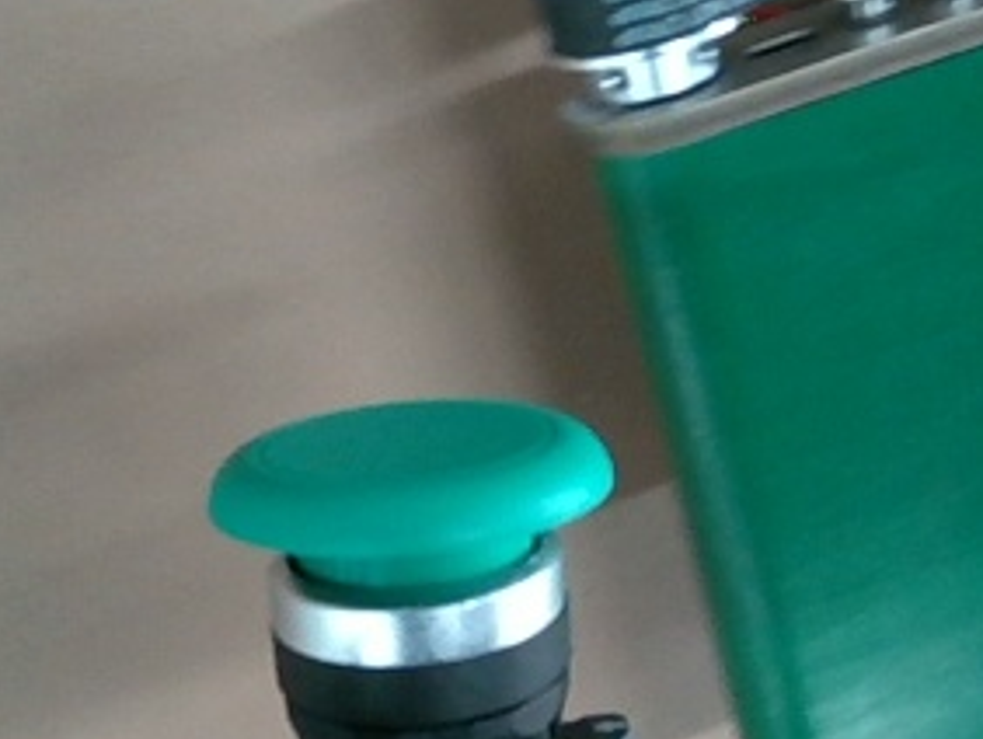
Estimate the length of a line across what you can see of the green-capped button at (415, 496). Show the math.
Physical span ≈ 3.8 cm
Opposite edges: (210, 496), (604, 496)
Span in the image = 604 - 210 = 394 px
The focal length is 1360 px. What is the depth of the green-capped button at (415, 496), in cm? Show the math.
Distance = focal length · physical span / span in the image = 1360 · 3.8 / 394 = 13.1 cm
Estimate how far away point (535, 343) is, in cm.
27.2
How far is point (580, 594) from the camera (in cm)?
30.2
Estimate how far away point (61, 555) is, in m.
0.262
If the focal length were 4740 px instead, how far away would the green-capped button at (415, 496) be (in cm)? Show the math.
Distance = focal length · physical span / span in the image = 4740 · 3.8 / 394 = 45.7 cm
